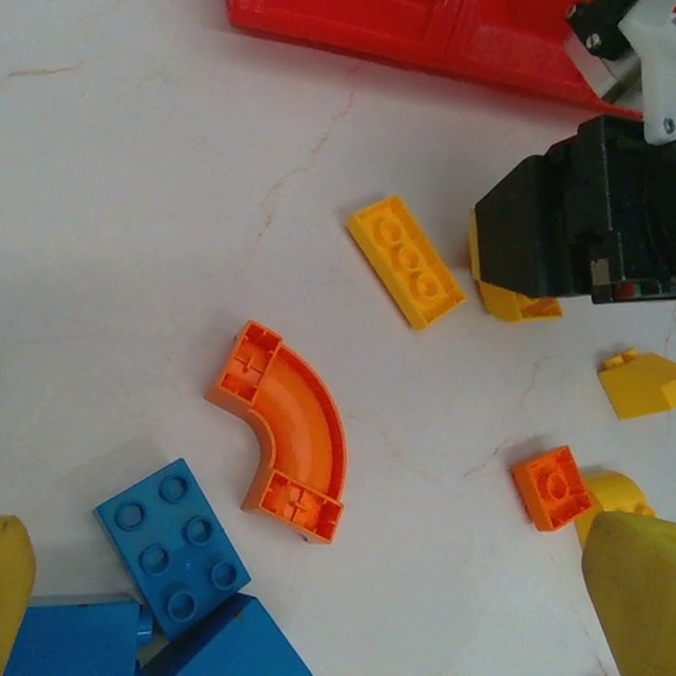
After rotating the picture half a turn, is the small orange brick located at 548,479 on the right or left of the orange arch?
A. left
B. right
A.
If the orange arch and the small orange brick located at 548,479 traded places, would the small orange brick located at 548,479 end up to the left or right of the orange arch?
A. right
B. left
B.
